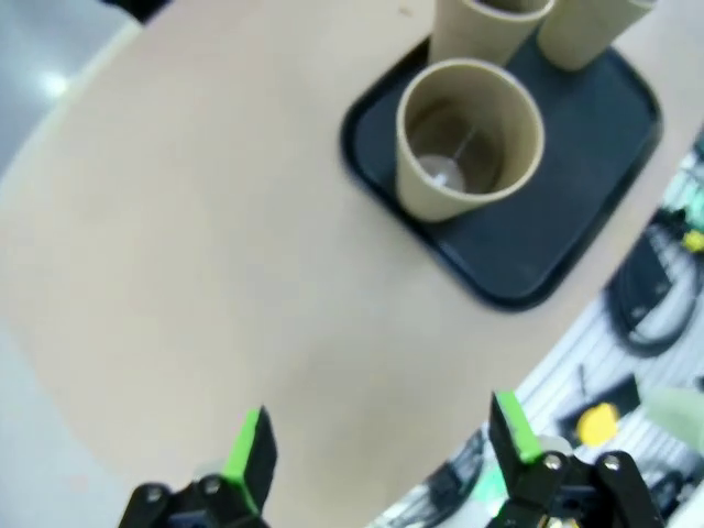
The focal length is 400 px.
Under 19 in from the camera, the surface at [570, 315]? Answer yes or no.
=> yes
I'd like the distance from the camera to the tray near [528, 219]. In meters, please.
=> 0.364 m
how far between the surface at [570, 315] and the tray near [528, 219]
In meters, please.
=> 0.106 m
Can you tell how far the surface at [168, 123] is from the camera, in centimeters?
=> 38.0 cm
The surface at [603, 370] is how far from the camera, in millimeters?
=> 501 mm
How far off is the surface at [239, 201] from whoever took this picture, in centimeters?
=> 37.5 cm
